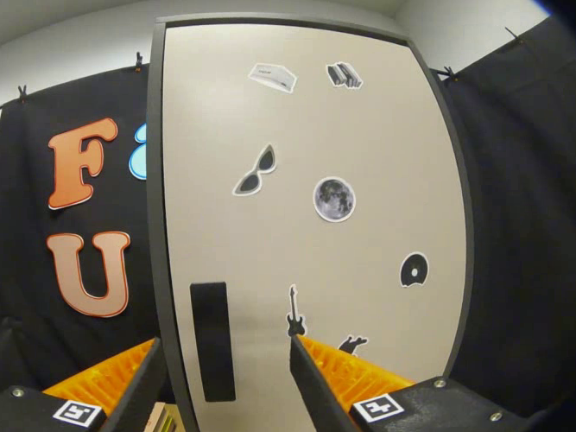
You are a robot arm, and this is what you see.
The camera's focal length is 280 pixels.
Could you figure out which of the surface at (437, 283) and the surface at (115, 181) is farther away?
The surface at (115, 181).
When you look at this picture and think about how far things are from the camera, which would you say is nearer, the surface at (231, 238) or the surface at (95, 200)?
The surface at (231, 238).
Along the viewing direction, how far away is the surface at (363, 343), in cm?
26.4 centimeters.
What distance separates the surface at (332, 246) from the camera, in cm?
26.3 centimeters.
